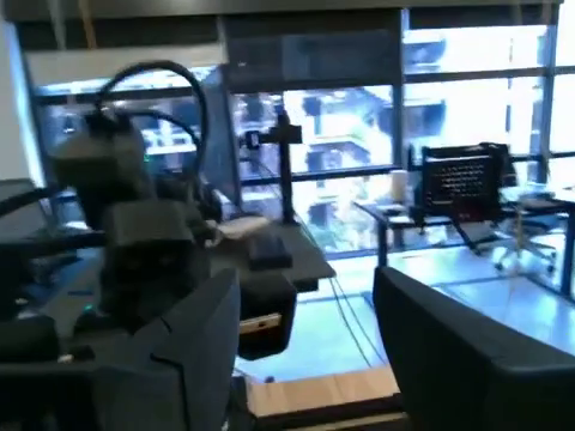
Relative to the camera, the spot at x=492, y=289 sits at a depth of 3.0 m.
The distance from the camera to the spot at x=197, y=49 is 3.1 m.
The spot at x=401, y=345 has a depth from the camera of 0.1 m.
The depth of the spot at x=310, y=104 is 3.5 m.
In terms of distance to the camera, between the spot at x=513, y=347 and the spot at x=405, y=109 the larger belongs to the spot at x=405, y=109.
